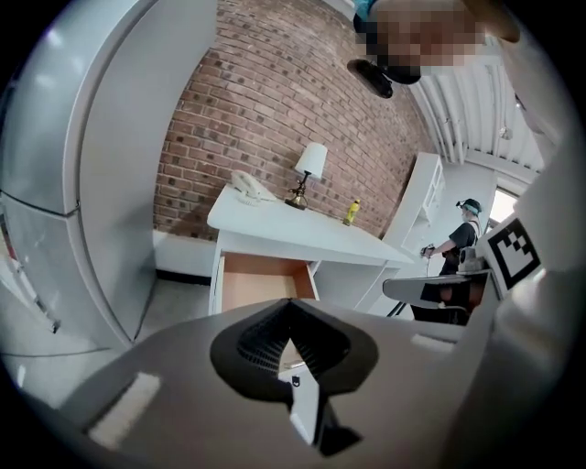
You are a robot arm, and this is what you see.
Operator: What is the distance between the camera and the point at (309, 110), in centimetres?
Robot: 69.3 cm
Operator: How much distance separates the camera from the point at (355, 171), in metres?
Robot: 1.039 m
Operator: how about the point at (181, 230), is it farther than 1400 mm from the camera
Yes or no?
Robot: no
